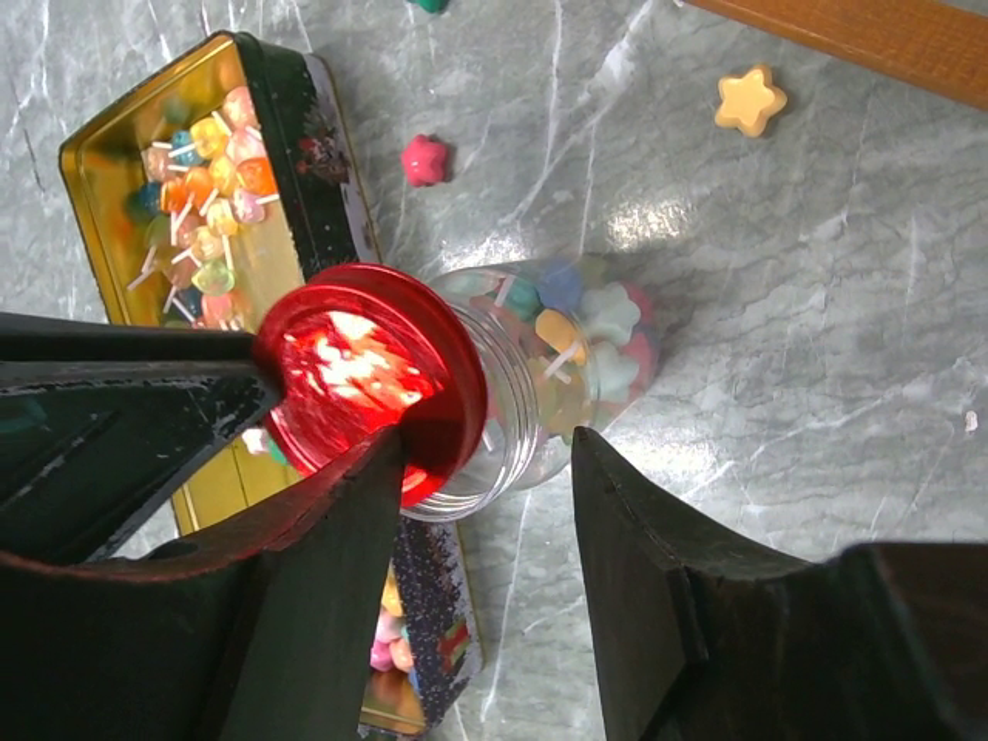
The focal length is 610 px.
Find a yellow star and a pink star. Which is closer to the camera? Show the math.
Yellow star: at (749, 96), depth: about 20.9 cm
Pink star: at (423, 158), depth: about 28.1 cm
Comparison: 20.9 < 28.1
Answer: yellow star
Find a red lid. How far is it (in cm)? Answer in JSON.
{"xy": [368, 354], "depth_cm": 14.8}
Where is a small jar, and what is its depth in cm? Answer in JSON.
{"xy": [561, 335], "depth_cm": 20.7}
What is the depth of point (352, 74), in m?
0.30
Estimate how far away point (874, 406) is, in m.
0.22
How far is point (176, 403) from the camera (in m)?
0.15
